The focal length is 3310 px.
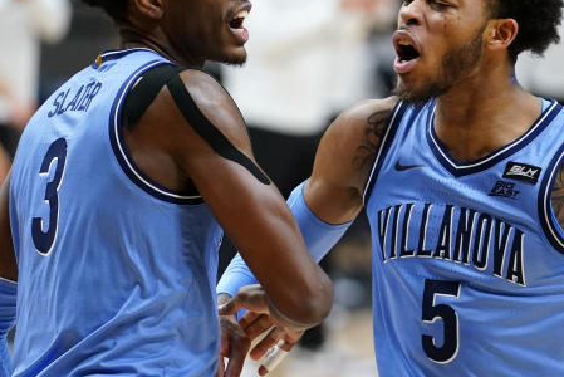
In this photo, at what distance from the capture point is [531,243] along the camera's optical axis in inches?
236

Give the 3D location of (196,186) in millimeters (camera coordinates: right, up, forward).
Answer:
(-137, 3, 5338)

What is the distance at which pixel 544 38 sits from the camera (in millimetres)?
6407

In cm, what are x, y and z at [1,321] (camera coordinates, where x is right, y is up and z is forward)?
(-52, -24, 614)

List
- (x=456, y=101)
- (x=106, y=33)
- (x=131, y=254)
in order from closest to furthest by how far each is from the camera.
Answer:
(x=131, y=254) < (x=456, y=101) < (x=106, y=33)

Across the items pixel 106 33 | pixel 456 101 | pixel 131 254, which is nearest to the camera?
pixel 131 254

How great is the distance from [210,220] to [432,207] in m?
0.75

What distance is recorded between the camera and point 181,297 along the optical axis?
17.7 feet

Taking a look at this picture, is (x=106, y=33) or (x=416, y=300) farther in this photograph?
(x=106, y=33)

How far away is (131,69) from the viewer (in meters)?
5.46

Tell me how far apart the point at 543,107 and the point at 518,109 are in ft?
0.19

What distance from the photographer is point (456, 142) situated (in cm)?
625

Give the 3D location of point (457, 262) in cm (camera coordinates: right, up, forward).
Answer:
(32, -13, 607)

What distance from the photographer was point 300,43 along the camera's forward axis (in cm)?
1524

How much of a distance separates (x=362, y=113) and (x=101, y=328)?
1315 millimetres

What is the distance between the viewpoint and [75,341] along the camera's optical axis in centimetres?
539

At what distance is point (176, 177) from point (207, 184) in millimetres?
100

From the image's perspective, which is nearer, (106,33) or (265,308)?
(265,308)

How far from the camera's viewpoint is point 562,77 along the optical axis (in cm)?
1747

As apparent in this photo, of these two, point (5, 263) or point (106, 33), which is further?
point (106, 33)

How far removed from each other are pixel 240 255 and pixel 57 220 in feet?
1.28

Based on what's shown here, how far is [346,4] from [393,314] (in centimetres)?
987

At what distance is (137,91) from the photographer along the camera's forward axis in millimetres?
5337
